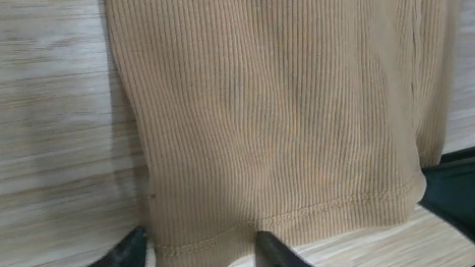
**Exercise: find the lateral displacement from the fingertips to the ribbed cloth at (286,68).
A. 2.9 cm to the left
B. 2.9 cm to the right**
B. 2.9 cm to the right

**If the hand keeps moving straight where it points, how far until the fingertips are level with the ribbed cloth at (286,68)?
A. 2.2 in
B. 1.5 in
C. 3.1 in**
B. 1.5 in

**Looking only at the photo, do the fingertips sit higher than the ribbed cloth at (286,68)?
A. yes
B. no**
B. no

